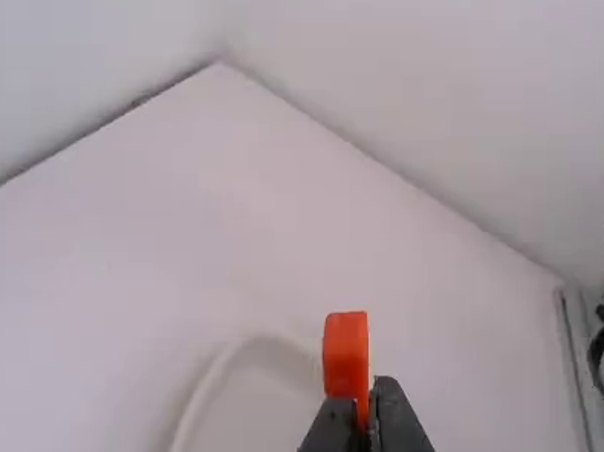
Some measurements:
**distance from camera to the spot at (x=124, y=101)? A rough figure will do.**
around 758 mm

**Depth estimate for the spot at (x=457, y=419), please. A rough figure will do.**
around 624 mm

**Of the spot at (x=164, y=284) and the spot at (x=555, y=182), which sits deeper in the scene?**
the spot at (x=555, y=182)

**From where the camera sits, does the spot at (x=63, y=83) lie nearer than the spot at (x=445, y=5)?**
yes

